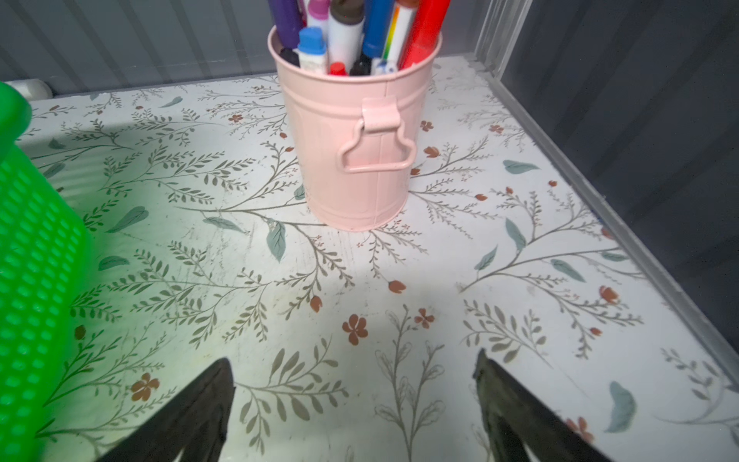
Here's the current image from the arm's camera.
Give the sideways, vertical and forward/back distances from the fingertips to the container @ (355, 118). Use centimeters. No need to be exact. 0 centimetres left, then 7 centimetres up, then 9 centimetres forward
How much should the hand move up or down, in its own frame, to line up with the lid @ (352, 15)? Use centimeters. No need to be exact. 12 centimetres up
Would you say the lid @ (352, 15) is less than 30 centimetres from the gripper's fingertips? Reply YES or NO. YES
